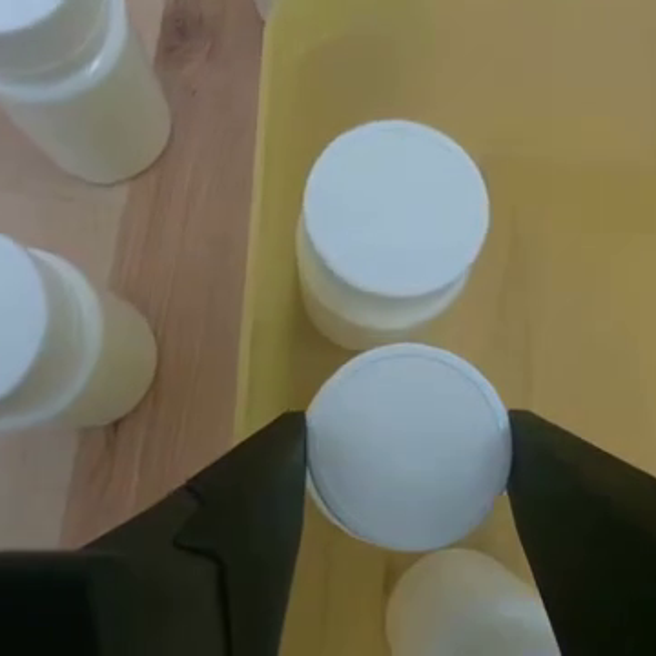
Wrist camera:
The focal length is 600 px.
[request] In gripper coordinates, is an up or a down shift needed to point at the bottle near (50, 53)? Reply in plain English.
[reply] For pointing at the bottle near (50, 53), the required vertical shift in the gripper's own frame is up.
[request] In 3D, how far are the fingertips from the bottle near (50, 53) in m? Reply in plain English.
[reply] approx 0.108 m
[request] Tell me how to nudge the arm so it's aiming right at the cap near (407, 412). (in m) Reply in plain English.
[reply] Move 0.001 m to the left and 0.006 m up.
